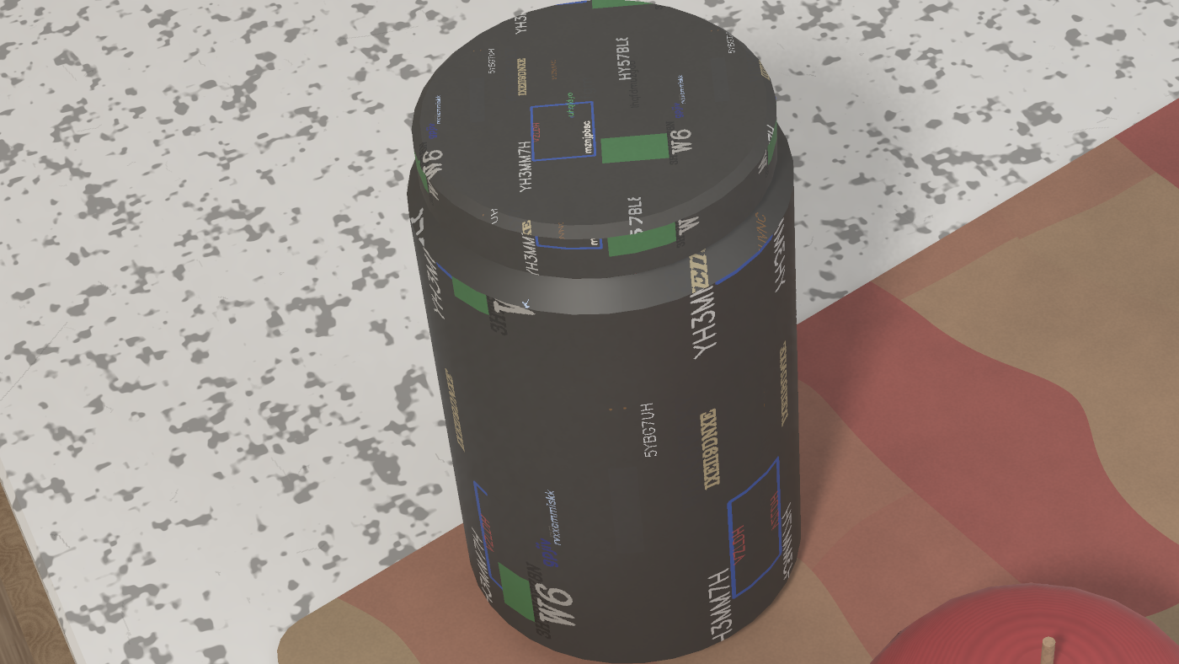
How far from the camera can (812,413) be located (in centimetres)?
63.5

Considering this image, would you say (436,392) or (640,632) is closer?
(640,632)

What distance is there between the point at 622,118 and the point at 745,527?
0.109 meters

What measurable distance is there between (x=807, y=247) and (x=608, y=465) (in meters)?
0.177

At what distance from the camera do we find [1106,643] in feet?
1.583

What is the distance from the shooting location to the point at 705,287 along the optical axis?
49.3 cm

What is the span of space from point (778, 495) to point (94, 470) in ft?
0.639

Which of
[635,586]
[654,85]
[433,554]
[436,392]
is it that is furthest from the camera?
[436,392]

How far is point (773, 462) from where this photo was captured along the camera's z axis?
551 millimetres

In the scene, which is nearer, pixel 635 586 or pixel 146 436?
pixel 635 586

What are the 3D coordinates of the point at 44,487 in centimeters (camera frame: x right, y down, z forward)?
(-14.6, 4.2, 63.9)

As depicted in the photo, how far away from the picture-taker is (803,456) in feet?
2.049

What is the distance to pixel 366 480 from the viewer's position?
0.632m

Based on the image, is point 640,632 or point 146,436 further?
point 146,436

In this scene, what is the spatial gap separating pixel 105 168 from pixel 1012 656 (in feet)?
1.181

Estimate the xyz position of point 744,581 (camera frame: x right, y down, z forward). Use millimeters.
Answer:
(37, 59, 567)

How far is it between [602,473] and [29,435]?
0.660 feet

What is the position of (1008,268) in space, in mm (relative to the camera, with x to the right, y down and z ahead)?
(117, -18, 668)

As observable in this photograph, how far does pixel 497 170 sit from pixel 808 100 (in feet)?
0.824

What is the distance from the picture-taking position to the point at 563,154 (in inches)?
19.50

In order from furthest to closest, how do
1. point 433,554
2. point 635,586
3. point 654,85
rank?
point 433,554 > point 635,586 > point 654,85

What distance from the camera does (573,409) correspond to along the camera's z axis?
511mm

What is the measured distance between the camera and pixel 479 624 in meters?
0.594
